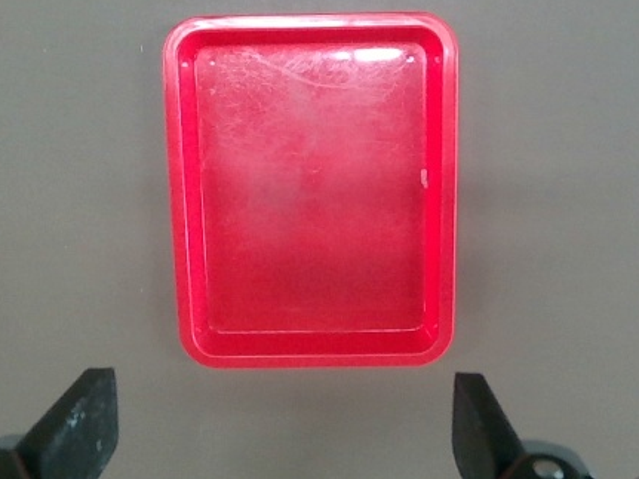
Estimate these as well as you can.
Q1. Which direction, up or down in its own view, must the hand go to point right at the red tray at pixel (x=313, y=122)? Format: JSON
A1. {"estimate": "up"}

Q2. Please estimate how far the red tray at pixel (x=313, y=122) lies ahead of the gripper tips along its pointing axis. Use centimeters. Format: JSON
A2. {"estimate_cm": 39.8}

